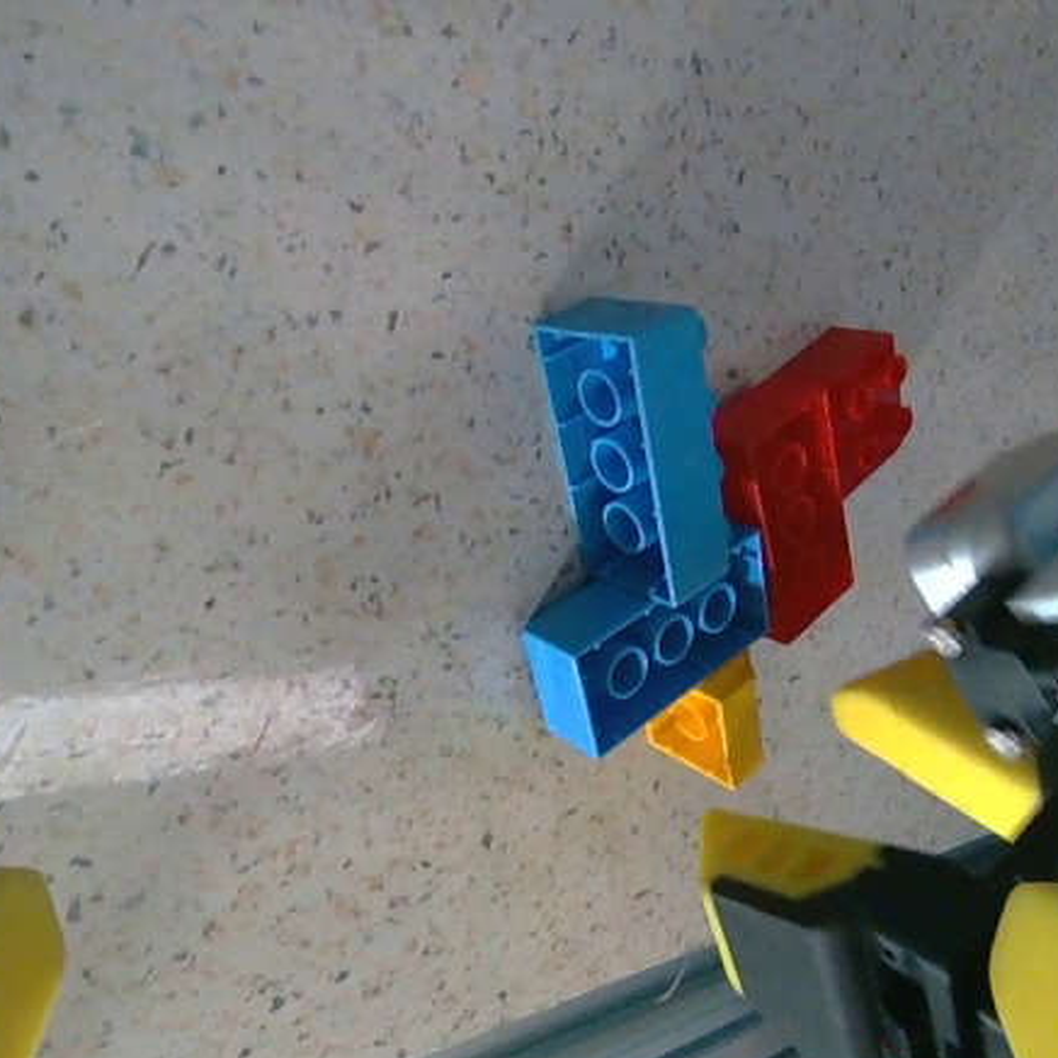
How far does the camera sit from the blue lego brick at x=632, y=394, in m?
0.200 m
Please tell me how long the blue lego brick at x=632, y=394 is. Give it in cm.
6.6 cm
